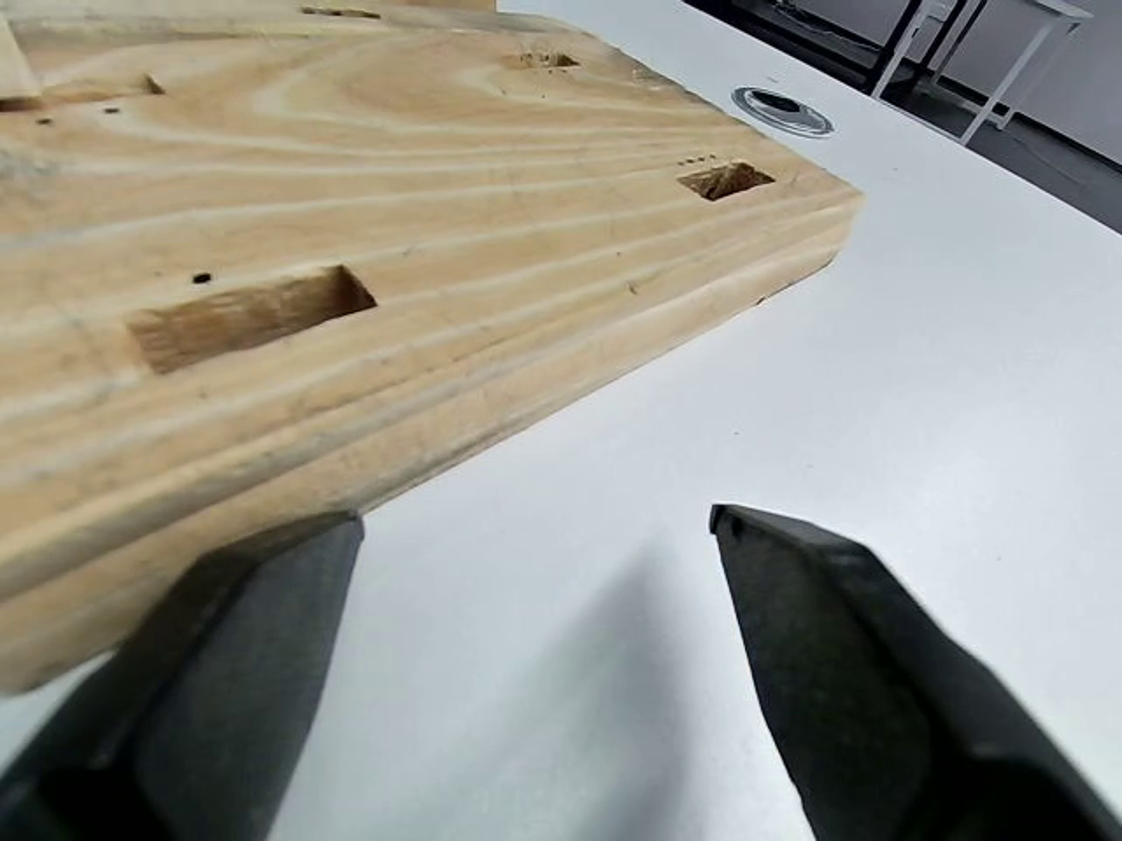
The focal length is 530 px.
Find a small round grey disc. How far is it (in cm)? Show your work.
Pixel: (768, 106)
Endpoints: (733, 93), (831, 132)
Apparent span = sqrt((831 - 733)^2 + (132 - 93)^2) = 105 px
Actual span: about 6.1 cm
Distance = focal length * actual span / apparent span = 530 * 6.1 / 105 = 30.8 cm
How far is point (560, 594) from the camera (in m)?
0.107
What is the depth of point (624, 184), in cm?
15.9
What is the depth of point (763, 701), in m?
0.080
